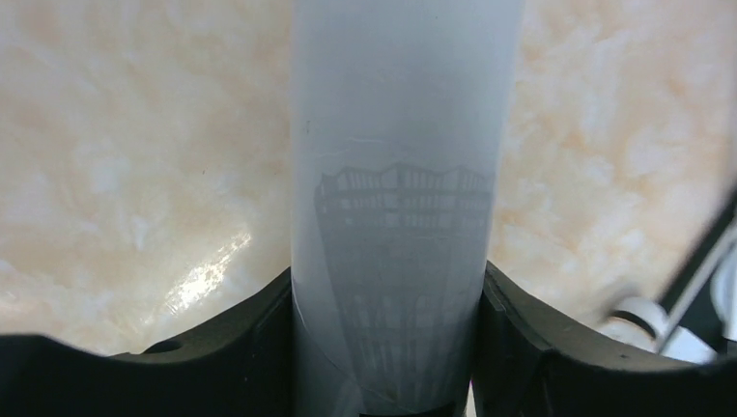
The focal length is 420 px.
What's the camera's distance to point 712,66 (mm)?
232
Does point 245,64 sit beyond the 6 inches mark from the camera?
Yes
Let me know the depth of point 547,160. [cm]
22.3
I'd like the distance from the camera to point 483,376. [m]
0.100
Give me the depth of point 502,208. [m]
0.223
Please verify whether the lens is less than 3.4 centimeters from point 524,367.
No
